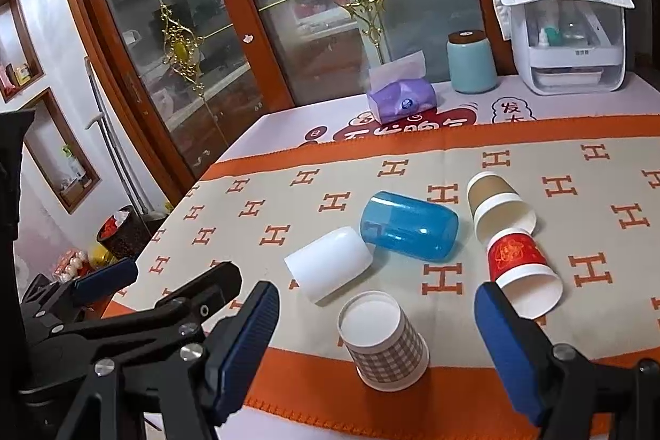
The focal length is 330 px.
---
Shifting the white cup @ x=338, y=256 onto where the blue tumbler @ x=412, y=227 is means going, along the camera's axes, 83 millimetres to the right, 32 millimetres up and 1 millimetre forward.
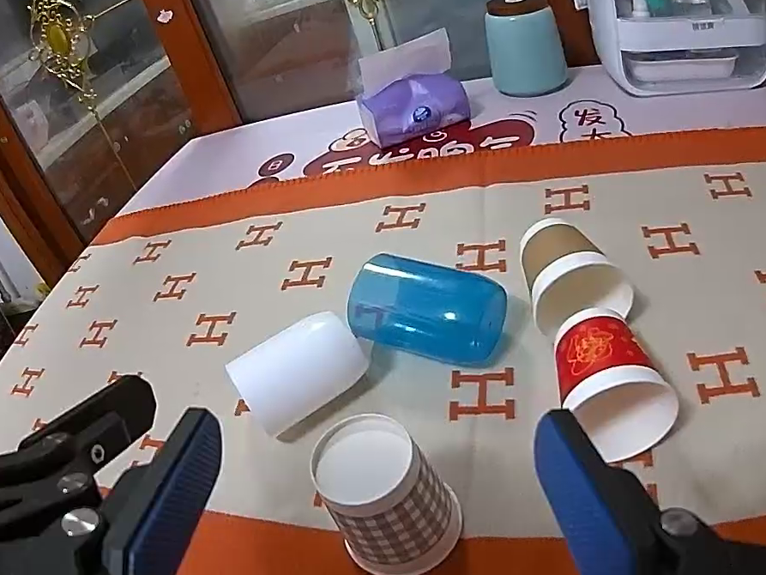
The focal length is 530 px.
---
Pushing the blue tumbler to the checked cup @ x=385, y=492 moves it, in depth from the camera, closer
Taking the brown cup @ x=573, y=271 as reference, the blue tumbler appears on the left side in the photo.
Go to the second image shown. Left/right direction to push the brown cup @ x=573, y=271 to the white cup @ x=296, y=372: left.
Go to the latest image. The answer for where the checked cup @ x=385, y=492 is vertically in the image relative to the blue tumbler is down.
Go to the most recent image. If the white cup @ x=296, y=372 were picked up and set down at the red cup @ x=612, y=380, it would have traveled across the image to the right.
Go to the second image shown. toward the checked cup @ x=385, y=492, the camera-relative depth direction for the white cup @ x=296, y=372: closer
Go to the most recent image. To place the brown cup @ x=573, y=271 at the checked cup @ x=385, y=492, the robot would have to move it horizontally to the left in the image.
